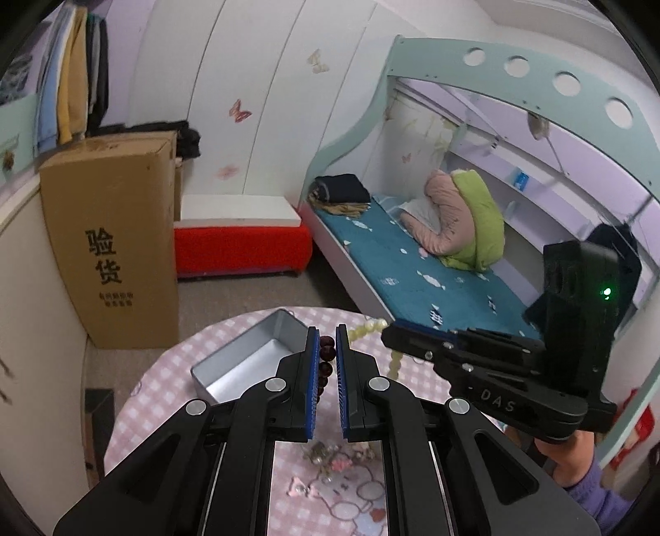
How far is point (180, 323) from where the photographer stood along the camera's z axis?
1.070 metres

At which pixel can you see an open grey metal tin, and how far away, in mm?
(243,363), 309 mm

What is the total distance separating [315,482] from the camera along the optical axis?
8.40 inches

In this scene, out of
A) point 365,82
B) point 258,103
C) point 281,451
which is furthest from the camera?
point 365,82

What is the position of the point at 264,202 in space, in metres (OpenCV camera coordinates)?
(-0.355, -0.416, 1.406)

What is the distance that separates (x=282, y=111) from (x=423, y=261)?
1.153 m

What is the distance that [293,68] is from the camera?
1.023 metres

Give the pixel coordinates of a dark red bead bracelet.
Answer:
(327, 359)

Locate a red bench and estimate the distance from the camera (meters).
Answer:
[241,247], 1.242 meters

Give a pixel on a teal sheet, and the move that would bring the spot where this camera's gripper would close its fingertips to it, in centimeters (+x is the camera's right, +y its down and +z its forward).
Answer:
(413, 267), offset (44.8, -7.2, 112.6)

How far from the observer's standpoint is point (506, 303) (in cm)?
131.4

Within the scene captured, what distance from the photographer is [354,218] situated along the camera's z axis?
1485 millimetres

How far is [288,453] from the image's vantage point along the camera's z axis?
0.769 ft

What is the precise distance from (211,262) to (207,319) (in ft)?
0.956

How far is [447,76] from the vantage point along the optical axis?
834 mm

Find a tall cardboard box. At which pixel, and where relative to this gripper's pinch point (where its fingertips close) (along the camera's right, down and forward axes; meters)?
[115, 239], offset (-0.643, -0.143, 0.449)

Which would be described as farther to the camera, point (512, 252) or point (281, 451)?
point (512, 252)

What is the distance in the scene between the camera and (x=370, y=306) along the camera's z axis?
1.074 m

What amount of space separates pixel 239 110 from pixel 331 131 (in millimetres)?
571

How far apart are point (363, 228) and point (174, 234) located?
3.287 ft

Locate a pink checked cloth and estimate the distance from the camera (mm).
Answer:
(156, 396), 229 mm

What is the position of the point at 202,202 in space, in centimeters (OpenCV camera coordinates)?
(-66.0, -38.6, 122.1)

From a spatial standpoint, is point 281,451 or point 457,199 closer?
point 281,451
